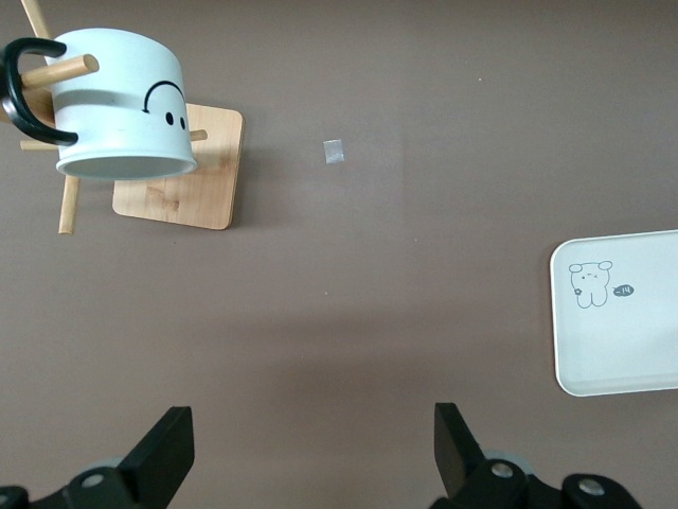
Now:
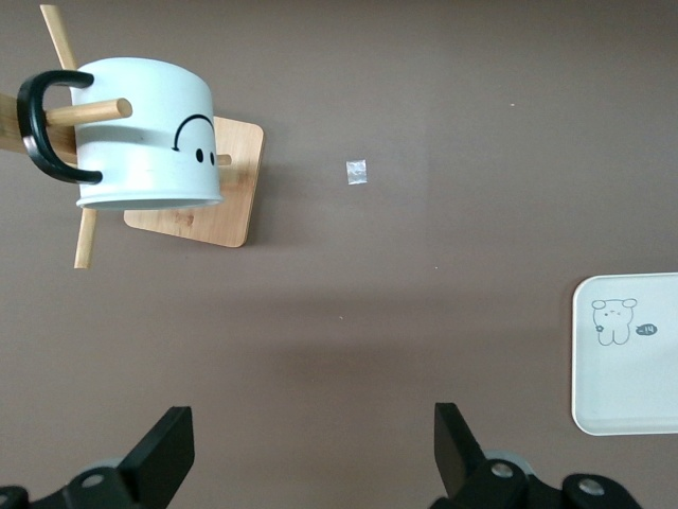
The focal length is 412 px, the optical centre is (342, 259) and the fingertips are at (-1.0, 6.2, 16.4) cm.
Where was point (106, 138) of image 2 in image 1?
[80, 101]
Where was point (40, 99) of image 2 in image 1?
[15, 62]
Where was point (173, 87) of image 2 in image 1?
[140, 54]
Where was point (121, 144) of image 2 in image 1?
[94, 107]
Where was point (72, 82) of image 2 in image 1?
[46, 50]
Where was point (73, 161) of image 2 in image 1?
[51, 124]
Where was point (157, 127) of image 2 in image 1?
[127, 91]
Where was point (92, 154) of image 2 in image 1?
[68, 118]
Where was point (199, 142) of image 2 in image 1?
[169, 106]
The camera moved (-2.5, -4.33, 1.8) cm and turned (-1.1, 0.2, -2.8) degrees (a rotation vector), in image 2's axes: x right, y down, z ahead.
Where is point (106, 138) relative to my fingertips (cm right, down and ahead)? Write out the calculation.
In image 1: (80, 101)
Lens distortion: small
Without the rotation = (80, 101) rotated by (1.1, -0.2, 2.8) degrees = (84, 79)
Shift in y = 79 - 138 = -59 px
Pixels from centre = 79 - 259 = -180 px
Depth = (focal length * move down - pixels from centre * move ahead) / shift = (412 * (-4.33) - (-180) * 1.8) / (-59) = (-1783.96 - (-324)) / (-59) = -1459.96 / (-59) = 24.7 cm
Right of the camera ~ -14.3 cm
Down from the camera ~ -7.3 cm
Offset = (right, down, depth) - fingertips = (-14.3, -7.3, 24.7) - (-1.0, 6.2, 16.4) = (-13.3, -13.5, 8.3) cm
Would closing now pinch that exact spot? no
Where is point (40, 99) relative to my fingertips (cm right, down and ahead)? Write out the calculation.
In image 1: (15, 62)
Lens distortion: small
Without the rotation = (15, 62) rotated by (1.1, -0.2, 2.8) degrees = (20, 36)
Shift in y = 36 - 99 = -63 px
Pixels from centre = 36 - 259 = -223 px
Depth = (focal length * move down - pixels from centre * move ahead) / shift = (412 * (-4.33) - (-223) * 1.8) / (-63) = (-1783.96 - (-401.4)) / (-63) = -1382.56 / (-63) = 21.9 cm
Right of the camera ~ -16.2 cm
Down from the camera ~ -8.6 cm
Offset = (right, down, depth) - fingertips = (-16.2, -8.6, 21.9) - (-1.0, 6.2, 16.4) = (-15.2, -14.8, 5.5) cm
Would closing now pinch that exact spot? no
